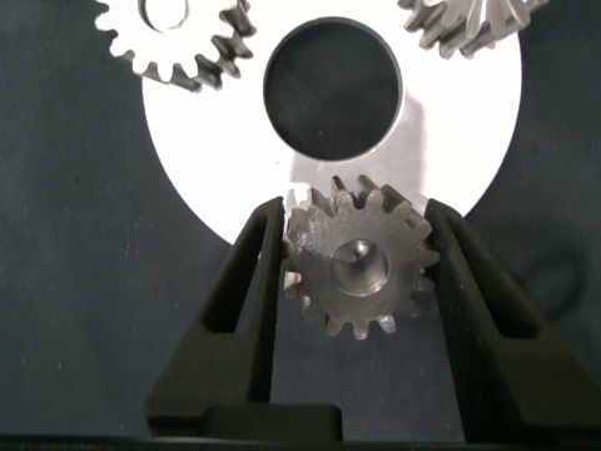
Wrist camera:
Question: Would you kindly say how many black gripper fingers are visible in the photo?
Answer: There are two black gripper fingers visible.

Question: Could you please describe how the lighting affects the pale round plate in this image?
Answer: The plate looks very bright and almost washed out, with a soft shadow and reflection on part of it.

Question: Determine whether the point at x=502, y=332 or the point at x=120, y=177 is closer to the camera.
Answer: the point at x=502, y=332

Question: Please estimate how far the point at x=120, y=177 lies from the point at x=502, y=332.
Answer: About 5.7 in.

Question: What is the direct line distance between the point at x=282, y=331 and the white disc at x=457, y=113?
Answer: About 4.5 in.

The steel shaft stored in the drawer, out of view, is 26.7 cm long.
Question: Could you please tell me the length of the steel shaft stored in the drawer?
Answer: The steel shaft stored in the drawer is 26.7 cm long.

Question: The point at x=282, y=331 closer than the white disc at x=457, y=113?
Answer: nope

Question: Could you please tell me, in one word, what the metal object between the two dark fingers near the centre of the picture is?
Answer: Gear

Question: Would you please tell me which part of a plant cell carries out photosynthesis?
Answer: The chloroplast

